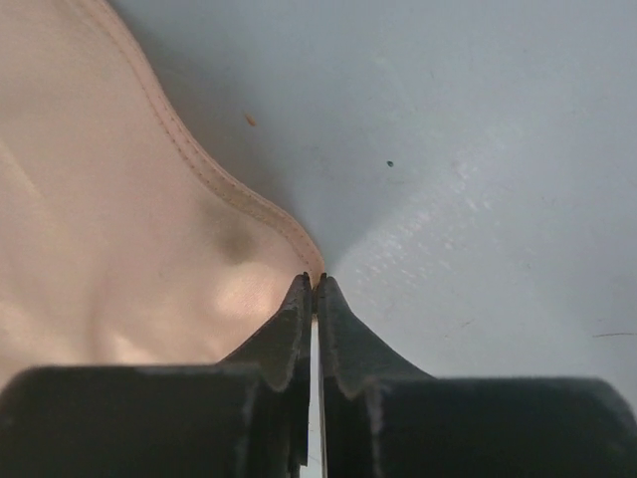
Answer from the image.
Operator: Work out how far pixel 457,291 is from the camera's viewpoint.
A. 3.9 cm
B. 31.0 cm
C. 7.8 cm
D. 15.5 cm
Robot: D
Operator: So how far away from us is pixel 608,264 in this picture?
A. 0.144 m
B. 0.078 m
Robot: A
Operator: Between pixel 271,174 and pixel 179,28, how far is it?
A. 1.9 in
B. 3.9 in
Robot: A
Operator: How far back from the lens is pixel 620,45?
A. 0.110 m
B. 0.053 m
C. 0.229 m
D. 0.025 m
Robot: A
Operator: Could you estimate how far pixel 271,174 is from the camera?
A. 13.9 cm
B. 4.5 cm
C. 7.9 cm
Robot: A
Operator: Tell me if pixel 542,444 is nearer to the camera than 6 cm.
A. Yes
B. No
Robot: A
